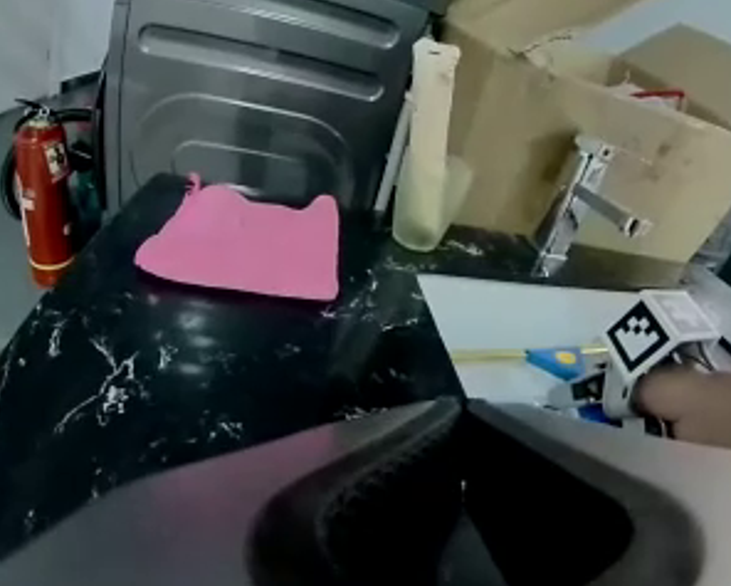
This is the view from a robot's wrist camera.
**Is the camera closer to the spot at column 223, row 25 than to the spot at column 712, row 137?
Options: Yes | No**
No

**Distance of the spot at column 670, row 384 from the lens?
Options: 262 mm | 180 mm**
262 mm

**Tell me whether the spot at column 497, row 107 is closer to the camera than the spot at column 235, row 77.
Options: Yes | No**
Yes

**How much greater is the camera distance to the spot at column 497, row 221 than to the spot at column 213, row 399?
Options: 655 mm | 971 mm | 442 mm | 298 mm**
298 mm

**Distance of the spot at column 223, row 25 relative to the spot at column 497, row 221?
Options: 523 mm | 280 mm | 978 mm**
523 mm

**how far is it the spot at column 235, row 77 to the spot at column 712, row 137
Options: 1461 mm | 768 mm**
768 mm

